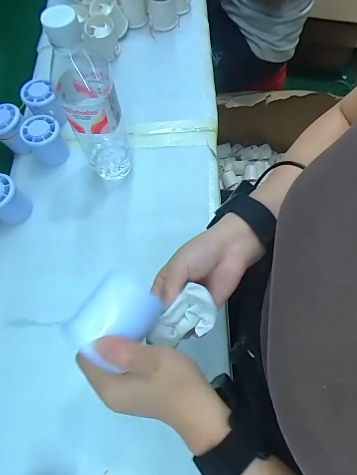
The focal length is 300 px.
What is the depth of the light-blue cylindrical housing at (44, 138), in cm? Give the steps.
Endpoints: (32, 116), (56, 166)
Physical size ~ 8.5 cm
Size in the image = sqrt((56 - 32)**2 + (166 - 116)**2) = 55 px
Depth = focal length * physical size / size in the image = 300 * 8.5 / 55 = 46.4 cm
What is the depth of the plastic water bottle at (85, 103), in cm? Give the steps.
Endpoints: (60, 4), (109, 180)
Physical size ~ 22.6 cm
Size in the image = sqrt((109 - 60)**2 + (180 - 4)**2) = 183 px
Depth = focal length * physical size / size in the image = 300 * 22.6 / 183 = 37.0 cm
